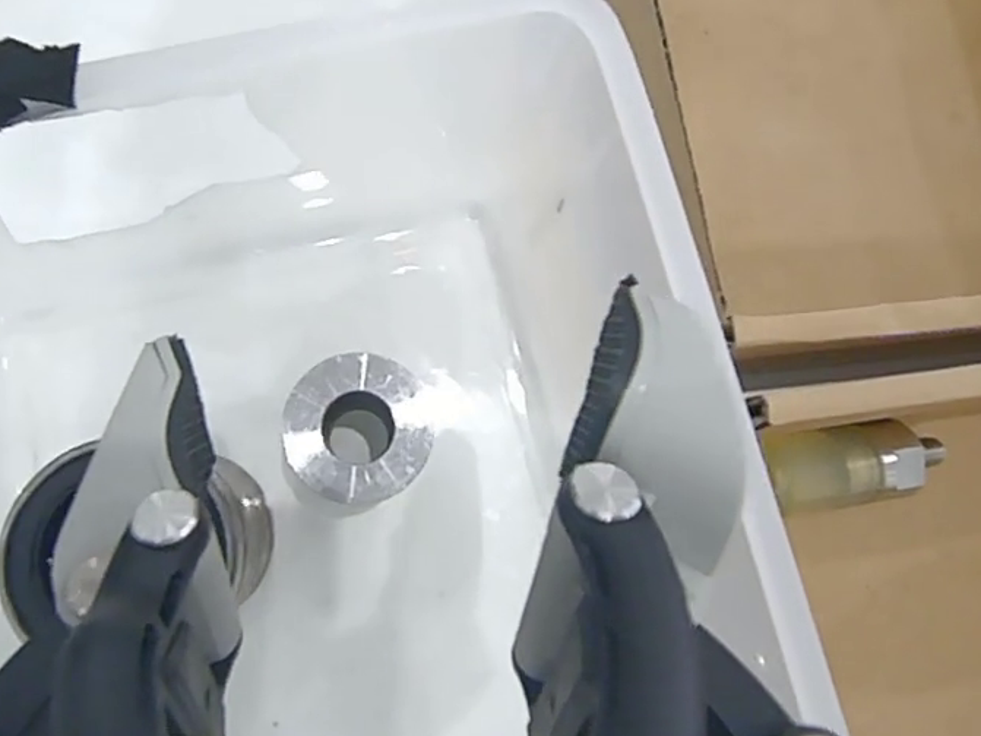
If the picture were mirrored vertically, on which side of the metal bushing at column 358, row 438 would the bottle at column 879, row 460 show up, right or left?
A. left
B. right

B

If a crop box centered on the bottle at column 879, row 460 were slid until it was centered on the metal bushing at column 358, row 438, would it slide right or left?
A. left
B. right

A

